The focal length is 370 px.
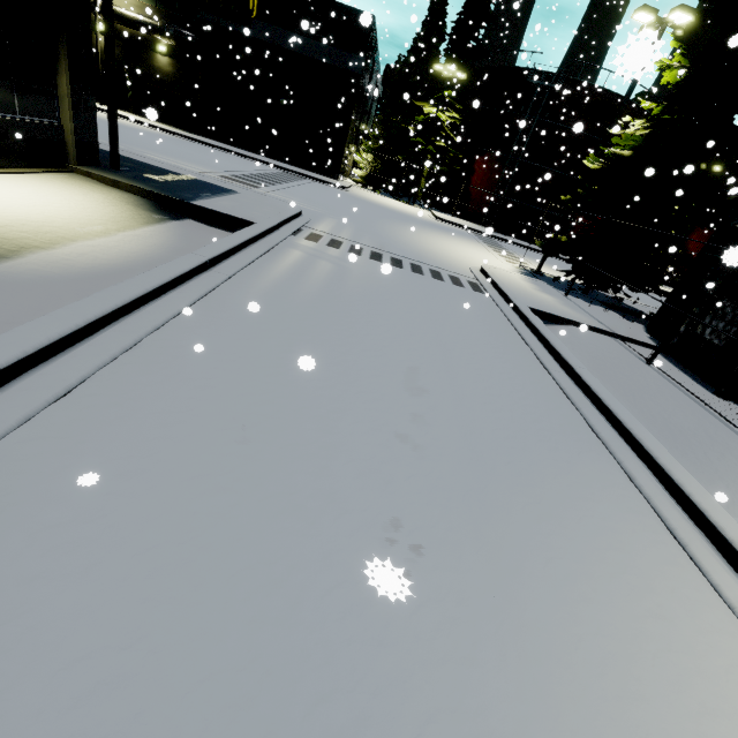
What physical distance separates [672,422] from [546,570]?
6204mm

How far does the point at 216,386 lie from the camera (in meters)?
4.12

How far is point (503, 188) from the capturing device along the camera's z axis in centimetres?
3347

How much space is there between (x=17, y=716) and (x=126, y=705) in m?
0.44

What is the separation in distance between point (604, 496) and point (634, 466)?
1.09 meters

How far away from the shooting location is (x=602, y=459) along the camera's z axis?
5176 mm

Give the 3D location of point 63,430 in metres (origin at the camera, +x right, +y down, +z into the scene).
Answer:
(-2.56, 0.52, 3.10)

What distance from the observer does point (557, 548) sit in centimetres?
352

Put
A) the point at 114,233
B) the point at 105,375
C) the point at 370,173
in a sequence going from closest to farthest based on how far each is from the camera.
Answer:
the point at 105,375
the point at 114,233
the point at 370,173

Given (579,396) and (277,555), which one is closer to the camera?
(277,555)

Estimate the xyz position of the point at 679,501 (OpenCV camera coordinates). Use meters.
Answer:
(3.89, 1.65, 4.61)

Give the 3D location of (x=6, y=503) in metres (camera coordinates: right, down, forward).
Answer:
(-2.43, 0.90, 2.47)

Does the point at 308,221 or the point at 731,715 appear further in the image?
the point at 308,221

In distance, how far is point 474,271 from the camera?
47.3 ft

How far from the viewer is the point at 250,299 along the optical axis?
21.0ft

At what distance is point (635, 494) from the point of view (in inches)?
184

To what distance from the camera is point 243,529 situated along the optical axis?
9.18ft

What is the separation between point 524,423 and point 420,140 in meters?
32.9

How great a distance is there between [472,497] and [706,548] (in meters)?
2.73

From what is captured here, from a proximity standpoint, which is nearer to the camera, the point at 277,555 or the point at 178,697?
the point at 178,697

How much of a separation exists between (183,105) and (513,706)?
39.3 m

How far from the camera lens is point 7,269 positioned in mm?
5234

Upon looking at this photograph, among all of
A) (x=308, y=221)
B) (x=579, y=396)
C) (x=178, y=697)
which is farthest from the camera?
(x=308, y=221)
